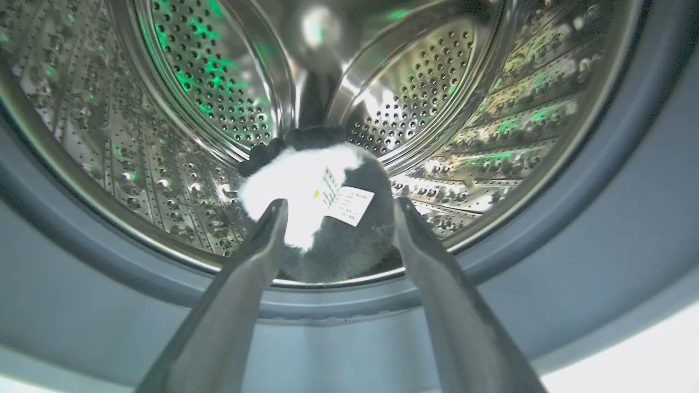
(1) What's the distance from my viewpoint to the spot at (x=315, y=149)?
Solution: about 0.201m
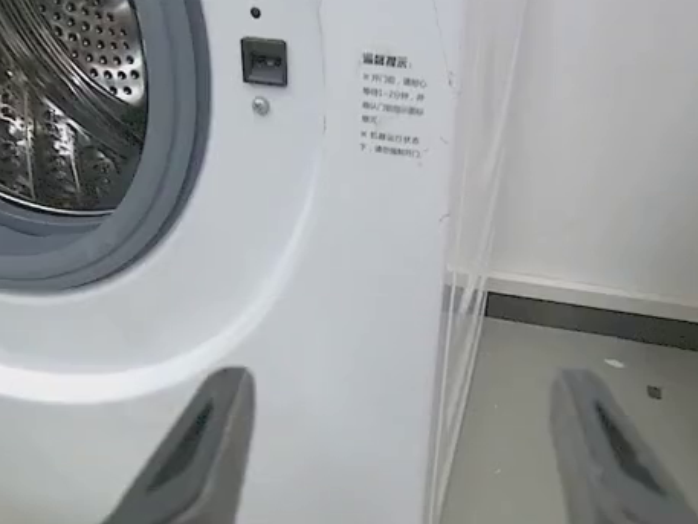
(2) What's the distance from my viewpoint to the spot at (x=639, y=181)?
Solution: about 0.869m
